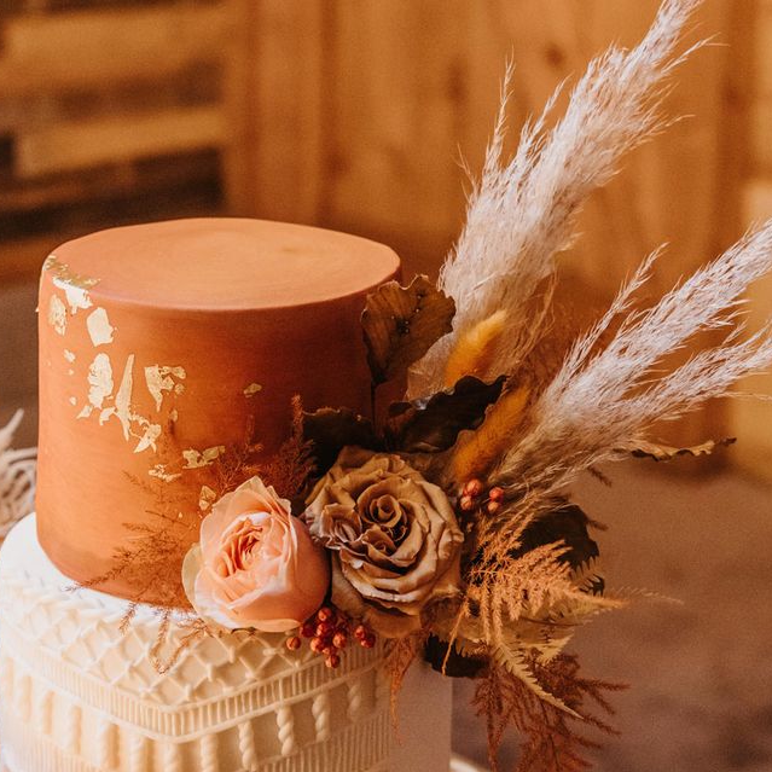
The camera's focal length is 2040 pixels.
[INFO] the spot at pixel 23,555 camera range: 94.2 cm
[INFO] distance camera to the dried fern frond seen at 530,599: 82.4 cm
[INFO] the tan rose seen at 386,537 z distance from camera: 83.6 cm
